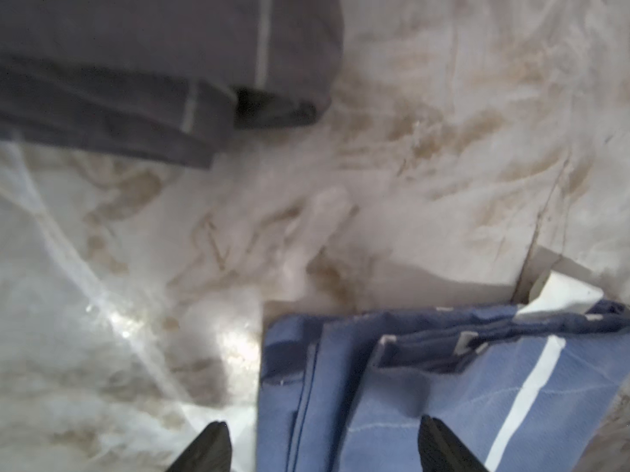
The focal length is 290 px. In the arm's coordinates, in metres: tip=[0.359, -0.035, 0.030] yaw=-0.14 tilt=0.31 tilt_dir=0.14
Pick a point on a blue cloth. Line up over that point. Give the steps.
Blue cloth: pixel (349, 387)
Where the gripper would land: (318, 404)
Error right in the picture ≈ 0.011 m
Error up in the picture ≈ 0.005 m
Picture right, in the arm's axes = (cos(yaw), sin(yaw)) = (cos(-0.14), sin(-0.14)) = (0.990, -0.140)
Picture up, in the arm's axes = (-sin(yaw), cos(yaw)) = (0.140, 0.990)
Move = error right · picture right + error up · picture up = 0.011 · (0.990, -0.140) + 0.005 · (0.140, 0.990) = (0.012, 0.003) m
New position = tip + move = (0.359, -0.035) + (0.012, 0.003) = (0.371, -0.032) m
Length of the move = √(0.012² + 0.003²) = 0.012 m
Already lined up (within 0.02 m)? 0.012 < 0.02, so yes
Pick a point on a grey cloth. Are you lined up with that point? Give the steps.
Grey cloth: pixel (46, 92)
Where the gripper would land: (318, 404)
Error right in the picture ≈ -0.049 m
Error up in the picture ≈ 0.089 m
Picture right, in the arm's axes = (cos(yaw), sin(yaw)) = (cos(-0.14), sin(-0.14)) = (0.990, -0.140)
Picture up, in the arm's axes = (-sin(yaw), cos(yaw)) = (0.140, 0.990)
Move = error right · picture right + error up · picture up = -0.049 · (0.990, -0.140) + 0.089 · (0.140, 0.990) = (-0.036, 0.095) m
New position = tip + move = (0.359, -0.035) + (-0.036, 0.095) = (0.323, 0.060) m
Length of the move = √((-0.036)² + 0.095²) = 0.102 m
Lined up (within 0.02 m)? 0.102 ≥ 0.02, so no
